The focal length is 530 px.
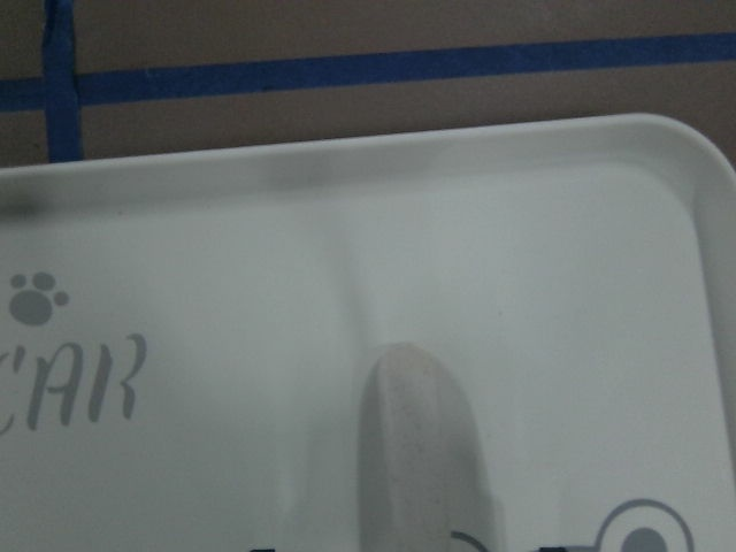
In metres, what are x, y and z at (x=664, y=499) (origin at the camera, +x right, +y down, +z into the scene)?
(0.092, 0.068, 0.165)

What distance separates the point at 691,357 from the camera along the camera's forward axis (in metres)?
0.170

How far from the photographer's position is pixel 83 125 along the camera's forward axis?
0.159m

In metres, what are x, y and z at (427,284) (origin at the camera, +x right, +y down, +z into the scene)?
(0.018, 0.002, 0.163)

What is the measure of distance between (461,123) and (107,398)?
0.134m

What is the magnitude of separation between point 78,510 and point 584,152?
0.183 metres

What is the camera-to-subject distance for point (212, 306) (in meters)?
0.157

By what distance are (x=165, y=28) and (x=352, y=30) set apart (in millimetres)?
57

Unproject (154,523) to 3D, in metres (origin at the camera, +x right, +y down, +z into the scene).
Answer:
(-0.060, 0.069, 0.150)

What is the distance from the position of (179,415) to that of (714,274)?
170 mm

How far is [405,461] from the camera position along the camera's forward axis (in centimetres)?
15.6

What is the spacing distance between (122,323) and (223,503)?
59mm

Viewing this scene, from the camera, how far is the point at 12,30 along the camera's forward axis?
159 mm

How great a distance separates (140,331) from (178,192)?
0.042 metres

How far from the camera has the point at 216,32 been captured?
0.540ft

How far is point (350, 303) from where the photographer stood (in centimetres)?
16.1

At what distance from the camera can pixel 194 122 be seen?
0.532 feet

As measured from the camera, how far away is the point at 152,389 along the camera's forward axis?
15.3 centimetres
